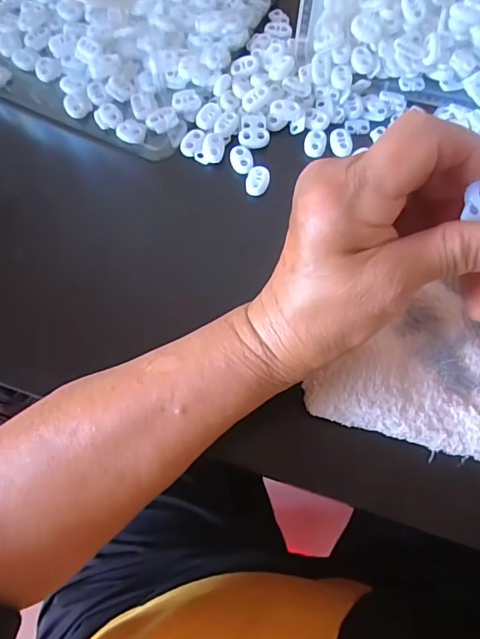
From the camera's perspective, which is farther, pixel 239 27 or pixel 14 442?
pixel 239 27

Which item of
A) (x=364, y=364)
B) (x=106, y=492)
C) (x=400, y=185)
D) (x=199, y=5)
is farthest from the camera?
(x=199, y=5)

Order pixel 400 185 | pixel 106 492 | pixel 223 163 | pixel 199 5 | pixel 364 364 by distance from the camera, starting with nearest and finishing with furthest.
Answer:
pixel 400 185, pixel 106 492, pixel 364 364, pixel 223 163, pixel 199 5

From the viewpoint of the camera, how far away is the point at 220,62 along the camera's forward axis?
36.2cm

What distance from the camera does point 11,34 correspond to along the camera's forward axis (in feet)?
1.27

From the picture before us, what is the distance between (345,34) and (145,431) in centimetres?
31.3

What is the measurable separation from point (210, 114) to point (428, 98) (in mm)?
162

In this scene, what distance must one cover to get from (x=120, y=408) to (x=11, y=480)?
6.1 centimetres

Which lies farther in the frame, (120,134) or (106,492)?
(120,134)

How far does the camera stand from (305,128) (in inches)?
13.88

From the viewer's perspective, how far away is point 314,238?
0.19m

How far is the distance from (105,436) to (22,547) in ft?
0.21

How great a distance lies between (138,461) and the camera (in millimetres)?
227

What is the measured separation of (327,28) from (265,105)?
0.224 feet

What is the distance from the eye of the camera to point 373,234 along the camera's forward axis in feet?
0.61

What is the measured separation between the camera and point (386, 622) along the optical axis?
34.7 cm

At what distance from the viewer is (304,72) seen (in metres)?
0.35

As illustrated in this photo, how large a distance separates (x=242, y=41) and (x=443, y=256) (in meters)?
0.28

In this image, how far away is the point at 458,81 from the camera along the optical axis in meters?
0.35

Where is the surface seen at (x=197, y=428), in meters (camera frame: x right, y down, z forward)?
(-0.020, 0.052, 0.229)

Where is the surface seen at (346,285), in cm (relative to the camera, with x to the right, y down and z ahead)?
(4.3, -1.4, 19.2)

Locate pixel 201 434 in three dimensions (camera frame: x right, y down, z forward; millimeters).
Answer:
(-18, 55, 231)
